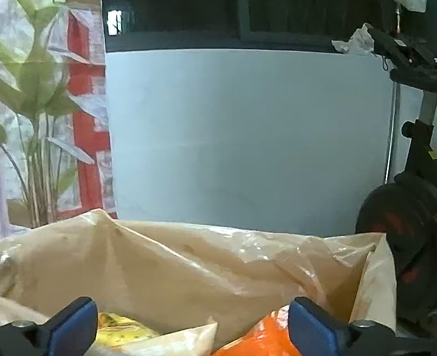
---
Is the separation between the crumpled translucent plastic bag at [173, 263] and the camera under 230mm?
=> no
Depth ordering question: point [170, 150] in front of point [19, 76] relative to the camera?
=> no
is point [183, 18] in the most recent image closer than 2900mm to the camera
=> yes
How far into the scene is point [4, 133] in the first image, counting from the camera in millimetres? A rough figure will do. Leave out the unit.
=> 669
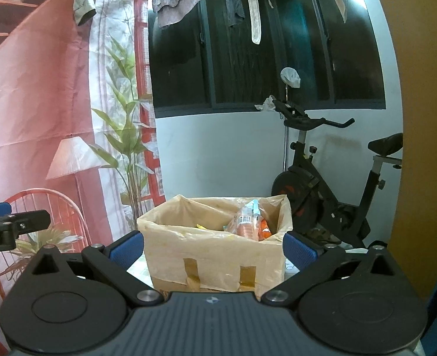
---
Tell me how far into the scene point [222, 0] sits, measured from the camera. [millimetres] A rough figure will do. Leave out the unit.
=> 1525
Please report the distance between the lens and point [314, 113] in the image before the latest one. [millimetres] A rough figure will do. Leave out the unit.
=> 1439
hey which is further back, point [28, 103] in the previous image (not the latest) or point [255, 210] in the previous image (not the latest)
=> point [255, 210] in the previous image (not the latest)
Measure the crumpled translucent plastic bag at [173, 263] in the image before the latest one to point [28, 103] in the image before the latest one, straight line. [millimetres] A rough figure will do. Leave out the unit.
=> 519
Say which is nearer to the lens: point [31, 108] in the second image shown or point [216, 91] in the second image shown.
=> point [31, 108] in the second image shown
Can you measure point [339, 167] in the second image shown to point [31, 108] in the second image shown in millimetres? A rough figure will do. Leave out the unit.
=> 1731
